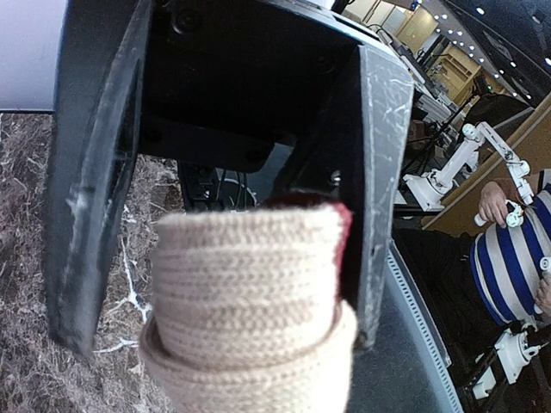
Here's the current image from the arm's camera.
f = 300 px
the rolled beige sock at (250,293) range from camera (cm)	5
